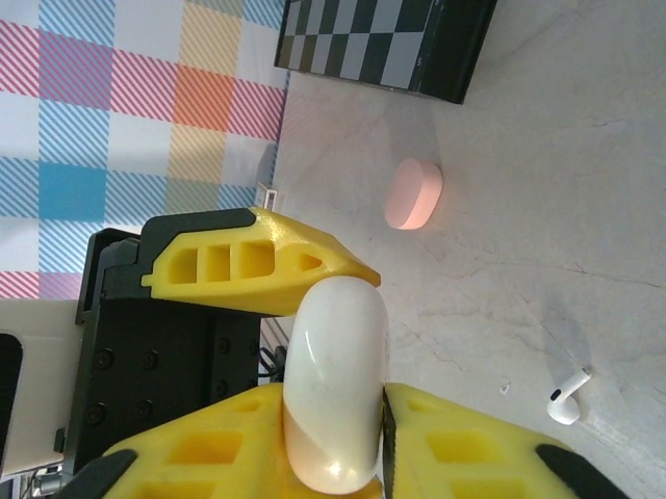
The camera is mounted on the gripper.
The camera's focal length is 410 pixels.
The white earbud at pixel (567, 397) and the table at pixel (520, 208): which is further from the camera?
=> The table
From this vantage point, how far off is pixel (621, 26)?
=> Roughly 21.3 centimetres
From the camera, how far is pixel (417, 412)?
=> Roughly 7.4 centimetres
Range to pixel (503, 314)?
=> Roughly 26.9 centimetres
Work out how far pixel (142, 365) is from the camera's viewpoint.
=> Roughly 13.5 centimetres
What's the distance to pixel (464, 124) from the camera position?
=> Roughly 30.8 centimetres
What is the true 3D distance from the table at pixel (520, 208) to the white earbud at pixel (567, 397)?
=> Roughly 11.5 centimetres
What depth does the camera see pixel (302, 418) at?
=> Roughly 7.9 centimetres
